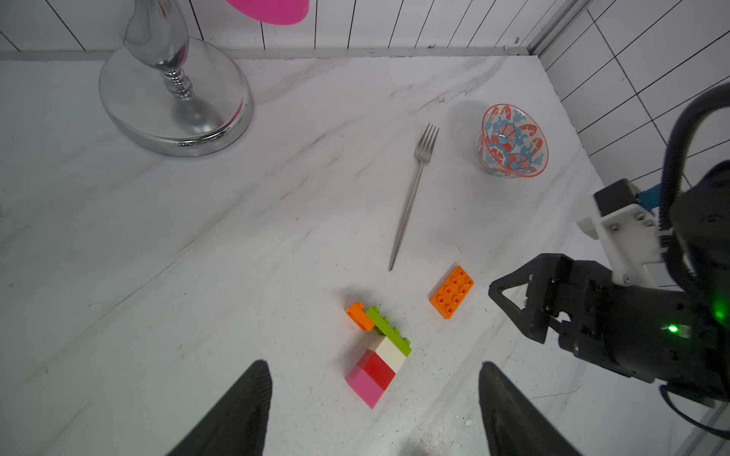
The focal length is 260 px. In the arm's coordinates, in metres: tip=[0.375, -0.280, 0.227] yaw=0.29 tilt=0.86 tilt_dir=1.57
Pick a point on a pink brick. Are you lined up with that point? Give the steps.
Pink brick: at (363, 385)
Where the gripper would land if lowered vertically: (319, 342)
Offset right in the image ~ 0.043 m
Offset up in the image ~ -0.037 m
Image right, in the arm's axes = (cos(yaw), sin(yaw)) = (cos(0.29), sin(0.29)) = (0.958, 0.286)
Image up, in the arm's axes = (-sin(yaw), cos(yaw)) = (-0.286, 0.958)
Move = offset right * image right + offset up * image up = 0.043 * (0.958, 0.286) + (-0.037) * (-0.286, 0.958) = (0.052, -0.023) m
New position = tip + move = (0.375, -0.280) + (0.052, -0.023) = (0.427, -0.303) m
Length of the move = sqrt(0.052**2 + (-0.023)**2) = 0.057 m
Lined up (within 0.02 m)? 0.057 >= 0.02, so no
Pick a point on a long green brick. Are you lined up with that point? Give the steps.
Long green brick: at (389, 331)
Where the gripper would land if lowered vertically: (319, 342)
Offset right in the image ~ 0.071 m
Offset up in the image ~ 0.010 m
Image right, in the arm's axes = (cos(yaw), sin(yaw)) = (cos(0.29), sin(0.29)) = (0.958, 0.286)
Image up, in the arm's axes = (-sin(yaw), cos(yaw)) = (-0.286, 0.958)
Move = offset right * image right + offset up * image up = 0.071 * (0.958, 0.286) + 0.010 * (-0.286, 0.958) = (0.065, 0.030) m
New position = tip + move = (0.375, -0.280) + (0.065, 0.030) = (0.440, -0.250) m
Length of the move = sqrt(0.065**2 + 0.030**2) = 0.072 m
Lined up (within 0.02 m)? 0.072 >= 0.02, so no
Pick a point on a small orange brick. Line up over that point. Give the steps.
Small orange brick: at (447, 300)
Where the gripper would land if lowered vertically: (319, 342)
Offset right in the image ~ 0.157 m
Offset up in the image ~ 0.045 m
Image right, in the arm's axes = (cos(yaw), sin(yaw)) = (cos(0.29), sin(0.29)) = (0.958, 0.286)
Image up, in the arm's axes = (-sin(yaw), cos(yaw)) = (-0.286, 0.958)
Move = offset right * image right + offset up * image up = 0.157 * (0.958, 0.286) + 0.045 * (-0.286, 0.958) = (0.138, 0.088) m
New position = tip + move = (0.375, -0.280) + (0.138, 0.088) = (0.513, -0.192) m
Length of the move = sqrt(0.138**2 + 0.088**2) = 0.164 m
Lined up already (within 0.02 m)? 0.164 >= 0.02, so no
